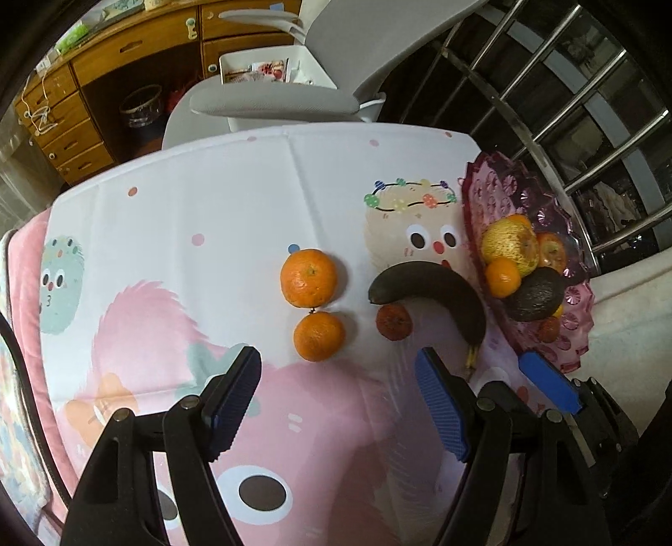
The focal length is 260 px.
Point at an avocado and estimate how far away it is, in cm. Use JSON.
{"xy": [540, 294], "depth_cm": 20.7}
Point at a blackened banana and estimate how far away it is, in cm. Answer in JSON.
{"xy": [433, 290], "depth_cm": 22.2}
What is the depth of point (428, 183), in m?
0.286
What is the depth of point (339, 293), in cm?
22.4
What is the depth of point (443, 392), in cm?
8.2
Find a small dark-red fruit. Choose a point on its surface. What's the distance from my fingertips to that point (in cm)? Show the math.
Where the fingertips would meet: pixel (334, 352), depth ~ 13.1 cm
Small dark-red fruit: pixel (394, 321), depth ~ 20.2 cm
Forward = object depth - fingertip depth = 20.2 - 13.1 = 7.1 cm
Right of the fingertips ~ 4.8 cm
Down from the fingertips ~ -0.5 cm
Straight-line distance = sqrt(forward**2 + right**2 + down**2) = sqrt(7.1**2 + 4.8**2 + (-0.5)**2) = 8.6 cm
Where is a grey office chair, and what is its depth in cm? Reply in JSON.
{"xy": [273, 101], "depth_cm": 25.3}
